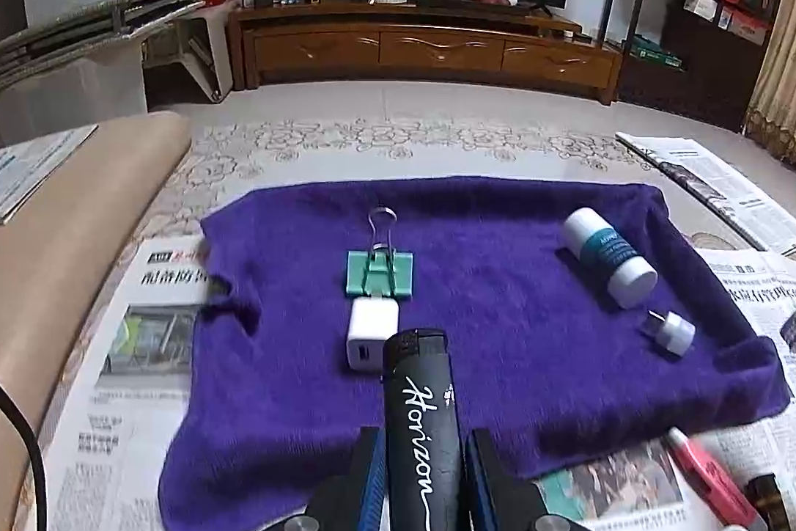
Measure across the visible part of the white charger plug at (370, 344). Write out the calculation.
Real span ≈ 4.0 cm
Endpoints: (366, 371), (378, 296)
Span in pixels = √((378 − 366)² + (371 − 296)²) = 76 px
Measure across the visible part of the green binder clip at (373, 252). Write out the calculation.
Real span ≈ 4.0 cm
Endpoints: (349, 251), (412, 254)
Span in pixels = √((412 − 349)² + (254 − 251)²) = 63 px
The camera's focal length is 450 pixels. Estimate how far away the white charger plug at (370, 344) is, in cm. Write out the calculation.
Distance from the camera = focal length × real span ÷ span in pixels = 450 × 4.0 ÷ 76 = 23.7 cm
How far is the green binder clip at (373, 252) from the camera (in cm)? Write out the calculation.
Distance from the camera = focal length × real span ÷ span in pixels = 450 × 4.0 ÷ 63 = 28.6 cm
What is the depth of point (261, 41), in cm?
158.9
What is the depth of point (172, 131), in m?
0.398
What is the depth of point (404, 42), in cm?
169.1
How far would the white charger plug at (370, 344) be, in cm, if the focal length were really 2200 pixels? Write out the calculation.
Distance from the camera = focal length × real span ÷ span in pixels = 2200 × 4.0 ÷ 76 = 115.8 cm
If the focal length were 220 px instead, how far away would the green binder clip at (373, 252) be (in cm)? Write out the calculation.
Distance from the camera = focal length × real span ÷ span in pixels = 220 × 4.0 ÷ 63 = 14.0 cm
